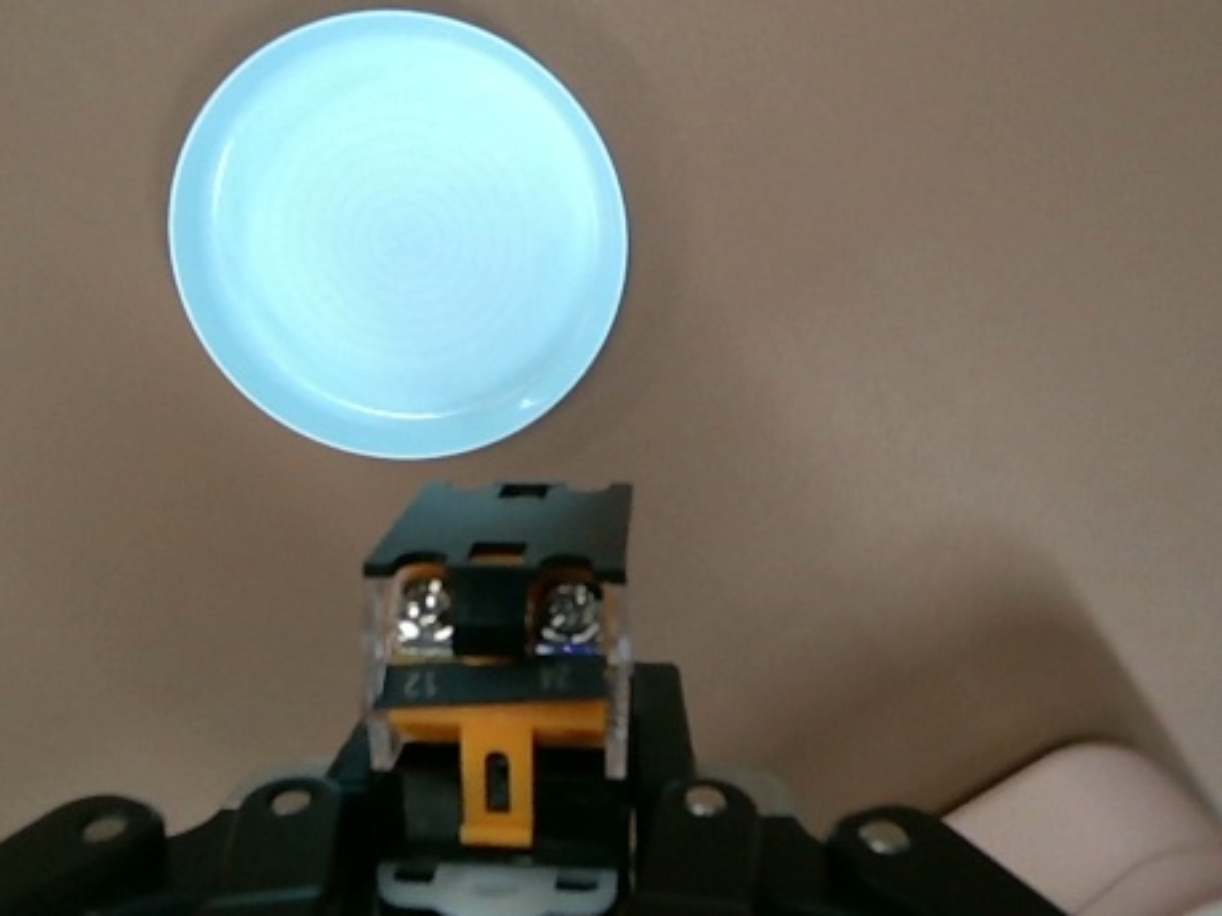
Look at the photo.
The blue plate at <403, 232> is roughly 19 cm across.
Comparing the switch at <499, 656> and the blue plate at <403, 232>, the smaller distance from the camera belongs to the switch.
